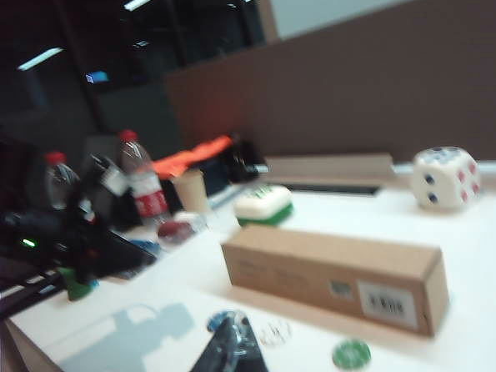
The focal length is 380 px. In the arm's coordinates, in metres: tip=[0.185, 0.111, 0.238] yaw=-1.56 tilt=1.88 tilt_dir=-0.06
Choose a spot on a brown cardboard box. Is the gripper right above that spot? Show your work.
Brown cardboard box: at (389, 284)
Where the gripper would land: below the picture
Error right in the picture ~ 0.092 m
Error up in the picture ~ 0.268 m
Picture right, in the arm's axes = (cos(yaw), sin(yaw)) = (cos(-1.56), sin(-1.56)) = (0.011, -1.000)
Picture up, in the arm's axes = (-sin(yaw), cos(yaw)) = (1.000, 0.011)
Move = error right * picture right + error up * picture up = 0.092 * (0.011, -1.000) + 0.268 * (1.000, 0.011) = (0.269, -0.089) m
Target = tip + move = (0.185, 0.111) + (0.269, -0.089) = (0.454, 0.022) m
Distance to move = sqrt(0.269**2 + (-0.089)**2) = 0.283 m
Lined up (within 0.02 m)? 0.283 >= 0.02, so no
